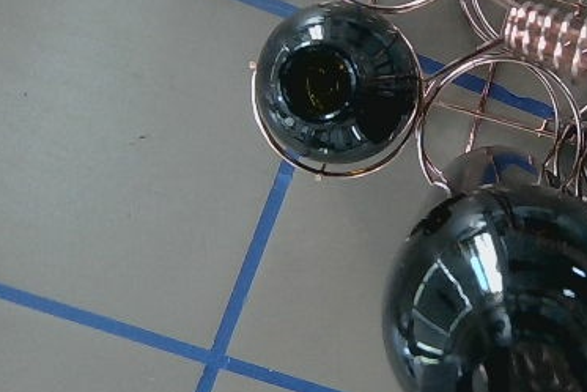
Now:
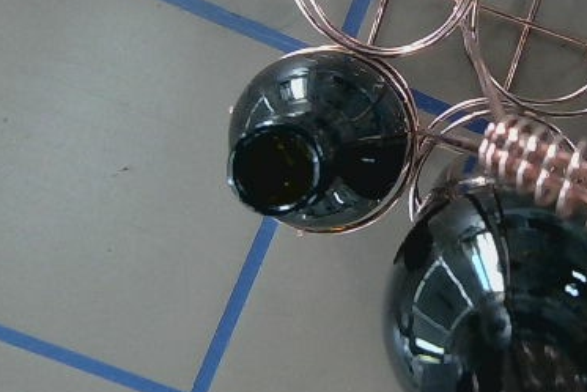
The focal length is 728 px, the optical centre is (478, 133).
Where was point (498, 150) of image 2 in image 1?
[520, 31]
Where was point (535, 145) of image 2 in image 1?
[550, 24]
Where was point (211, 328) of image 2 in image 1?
[229, 286]
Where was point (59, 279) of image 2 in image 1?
[81, 245]
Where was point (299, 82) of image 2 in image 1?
[317, 29]
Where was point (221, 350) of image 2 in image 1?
[239, 306]
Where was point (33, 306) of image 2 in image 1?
[58, 272]
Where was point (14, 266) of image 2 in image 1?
[38, 235]
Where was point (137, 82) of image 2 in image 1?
[150, 54]
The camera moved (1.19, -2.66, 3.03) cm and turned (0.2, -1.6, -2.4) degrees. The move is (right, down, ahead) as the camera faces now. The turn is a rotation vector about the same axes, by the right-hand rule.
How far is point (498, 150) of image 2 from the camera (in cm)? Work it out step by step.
Same point in image 1: (520, 31)
Lens distortion: small
Without the rotation = (520, 31) rotated by (-0.2, 1.6, 2.4) degrees = (545, 36)
Disparity in y = 36 - 150 = -114 px
Pixels from centre = 36 - 133 = -97 px
Depth = (focal length · move down - pixels from centre · move ahead) / disparity = (728 · (-2.66) - (-97) · 3.03) / (-114) = (-1936.48 - (-293.91)) / (-114) = -1642.57 / (-114) = 14.4 cm
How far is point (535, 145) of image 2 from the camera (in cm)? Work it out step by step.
Same point in image 1: (550, 24)
Lens distortion: small
Without the rotation = (550, 24) rotated by (-0.2, 1.6, 2.4) degrees = (575, 30)
Disparity in y = 30 - 145 = -115 px
Pixels from centre = 30 - 133 = -103 px
Depth = (focal length · move down - pixels from centre · move ahead) / disparity = (728 · (-2.66) - (-103) · 3.03) / (-115) = (-1936.48 - (-312.09)) / (-115) = -1624.39 / (-115) = 14.1 cm
